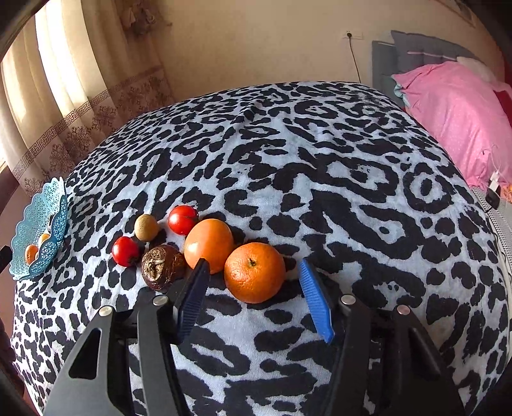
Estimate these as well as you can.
[request] In a frame centered on the orange-coloured fruit seen at (255, 270) with image x pointing right, is the x coordinate of the dark brown fruit seen at (162, 263) negative or positive? Format: JSON
[reply] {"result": "negative"}
[request] To crop this photo so the orange-coloured fruit seen at (255, 270) stays in but the dark brown fruit seen at (162, 263) is cut off, which side should I trim from, left or right? Format: JSON
[reply] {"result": "left"}
[request] If a depth map placed the red tomato seen at (184, 217) at the distance where the orange-coloured fruit seen at (255, 270) really is, would the mapped distance for the red tomato seen at (184, 217) be too high or too low? Format: JSON
[reply] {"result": "too low"}
